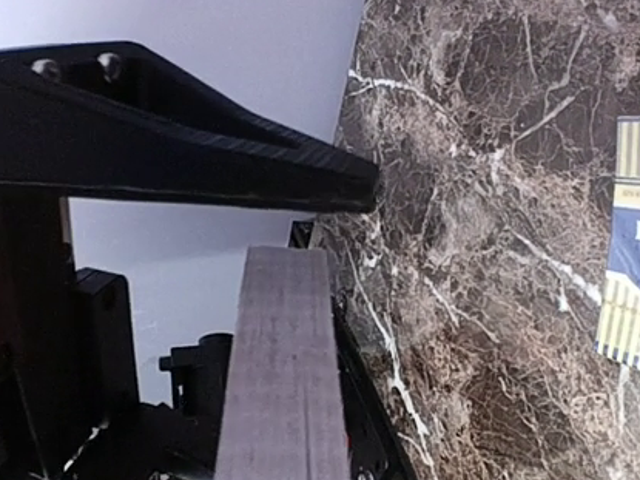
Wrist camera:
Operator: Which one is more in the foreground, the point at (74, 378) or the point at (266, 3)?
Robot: point at (74, 378)
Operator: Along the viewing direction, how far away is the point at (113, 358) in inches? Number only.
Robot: 5.9
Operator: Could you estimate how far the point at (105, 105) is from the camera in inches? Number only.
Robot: 3.0
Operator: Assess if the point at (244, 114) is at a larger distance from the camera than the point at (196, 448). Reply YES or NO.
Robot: NO
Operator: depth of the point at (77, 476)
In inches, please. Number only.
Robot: 5.2
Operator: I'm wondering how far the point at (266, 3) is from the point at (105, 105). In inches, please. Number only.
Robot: 16.2
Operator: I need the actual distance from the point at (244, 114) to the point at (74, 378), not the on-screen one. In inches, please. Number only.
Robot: 3.7
